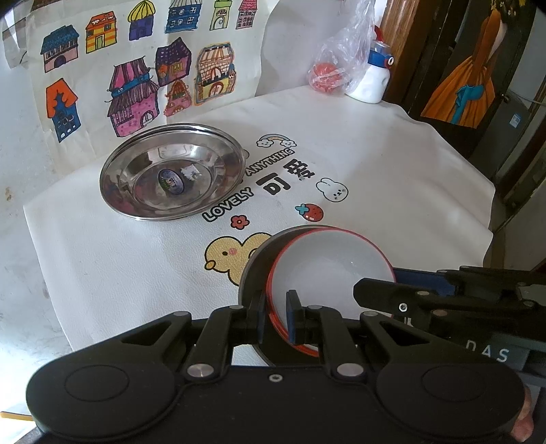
Relative to the camera, the white printed table cover at (392, 164) sits at a depth of 0.386 metres.
The white bottle at (374, 81) is at a depth of 0.483 metres.
Of pixel (276, 76) and the grey metal bowl at (255, 262), the more remote from the camera is pixel (276, 76).
